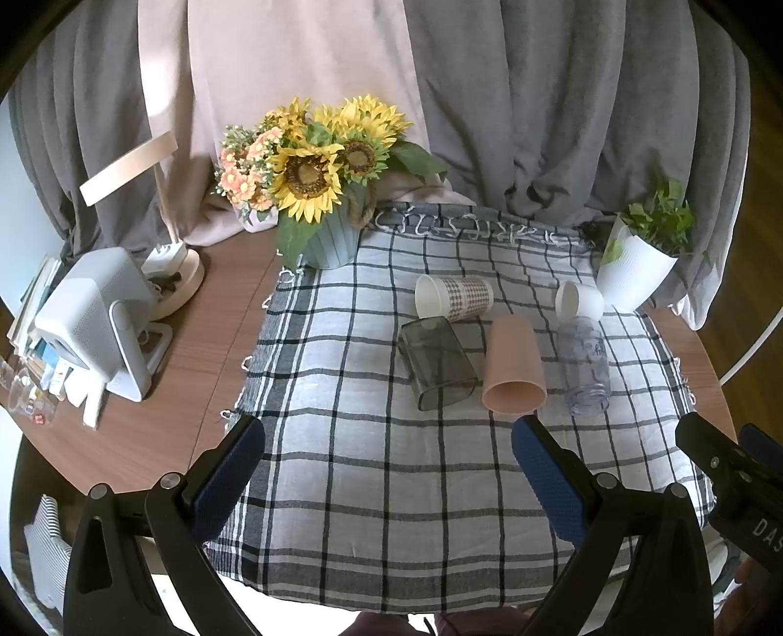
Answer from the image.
I'd like to know the width of the patterned paper cup near <455, 299>.
A: 0.029 m
B: 0.015 m
C: 0.008 m
D: 0.057 m
Answer: D
What's the physical length of the patterned paper cup near <455, 299>?
A: 0.109 m
B: 0.254 m
C: 0.166 m
Answer: A
Given the white plant pot near <629, 279> and the checked cloth, return the one closer to the camera.
A: the white plant pot
B: the checked cloth
Answer: B
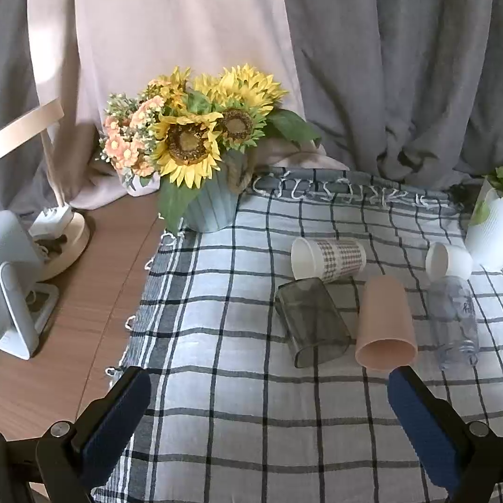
Given the checked cloth and the patterned paper cup near <325, 259>, return the one closer to the camera.
A: the patterned paper cup
B: the checked cloth
Answer: B
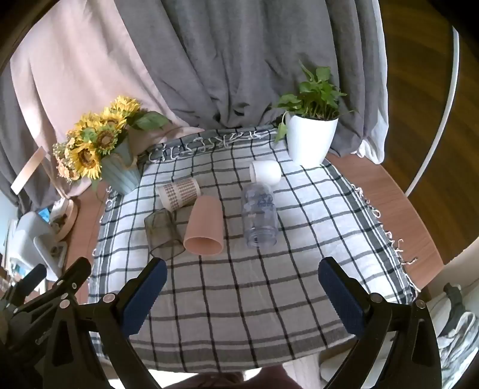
Given the white plant pot and the pink cup near <205, 229>, return the one closer to the camera.
A: the white plant pot
B: the pink cup
Answer: B
